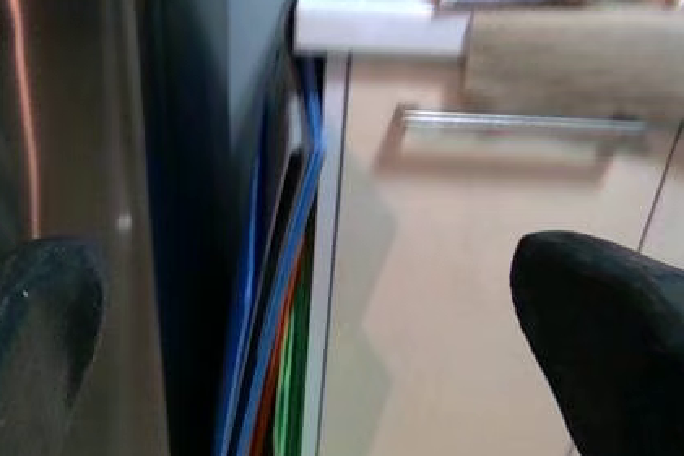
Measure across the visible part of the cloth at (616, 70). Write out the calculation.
Actual span: about 8.3 cm
Opposite edges: (615, 114), (619, 9)
Span in the image = sqrt((619 - 615)^2 + (114 - 9)^2) = 105 px
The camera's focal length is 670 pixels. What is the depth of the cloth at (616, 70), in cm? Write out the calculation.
Depth = focal length * actual span / span in the image = 670 * 8.3 / 105 = 53.0 cm
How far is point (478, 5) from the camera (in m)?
0.519
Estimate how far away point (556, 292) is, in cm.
9.0
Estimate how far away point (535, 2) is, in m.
0.518
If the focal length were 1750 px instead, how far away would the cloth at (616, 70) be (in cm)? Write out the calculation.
Depth = focal length * actual span / span in the image = 1750 * 8.3 / 105 = 138.3 cm
